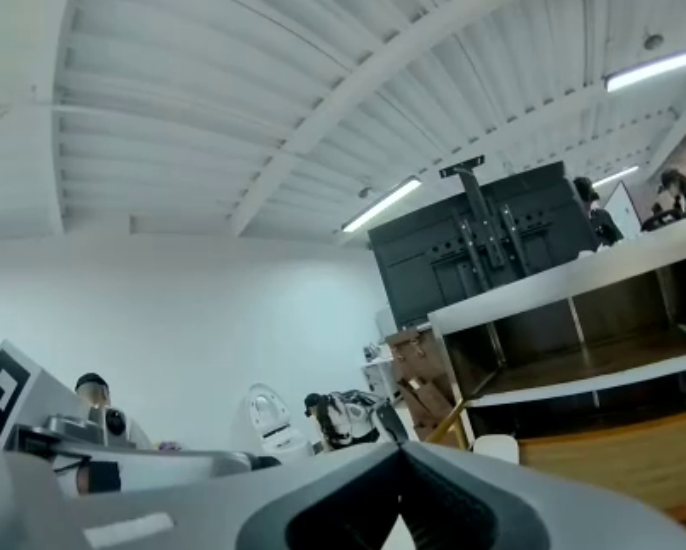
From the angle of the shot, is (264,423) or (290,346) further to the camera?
(290,346)

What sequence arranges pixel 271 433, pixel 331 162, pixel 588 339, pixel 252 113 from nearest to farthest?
pixel 588 339 → pixel 252 113 → pixel 271 433 → pixel 331 162

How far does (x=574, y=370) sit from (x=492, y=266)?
0.66 meters

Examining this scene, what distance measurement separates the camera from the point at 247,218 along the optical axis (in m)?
2.71

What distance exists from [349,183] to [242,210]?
121.4cm

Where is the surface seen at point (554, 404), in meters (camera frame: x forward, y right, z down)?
(0.747, 0.859, 0.524)

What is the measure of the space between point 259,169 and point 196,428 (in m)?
2.35

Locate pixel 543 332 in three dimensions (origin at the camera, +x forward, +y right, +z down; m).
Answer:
(0.804, 0.790, 0.214)

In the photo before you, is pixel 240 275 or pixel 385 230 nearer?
pixel 385 230

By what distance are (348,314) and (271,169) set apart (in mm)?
2026

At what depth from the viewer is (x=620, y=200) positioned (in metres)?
1.51

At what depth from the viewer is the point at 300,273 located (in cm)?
333.4

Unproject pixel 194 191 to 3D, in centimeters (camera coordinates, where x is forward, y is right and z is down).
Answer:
(237.2, -141.2, -80.3)

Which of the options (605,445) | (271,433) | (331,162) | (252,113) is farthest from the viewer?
(331,162)

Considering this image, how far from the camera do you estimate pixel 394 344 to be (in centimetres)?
87.1

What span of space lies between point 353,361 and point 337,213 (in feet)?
6.48

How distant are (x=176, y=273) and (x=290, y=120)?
68.17 inches

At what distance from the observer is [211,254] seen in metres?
2.74

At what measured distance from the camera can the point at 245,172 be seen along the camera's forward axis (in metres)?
2.39

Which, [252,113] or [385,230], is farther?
[252,113]

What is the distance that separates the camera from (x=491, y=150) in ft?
8.69

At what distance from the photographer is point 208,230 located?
9.228ft

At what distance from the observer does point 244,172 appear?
238.6 centimetres
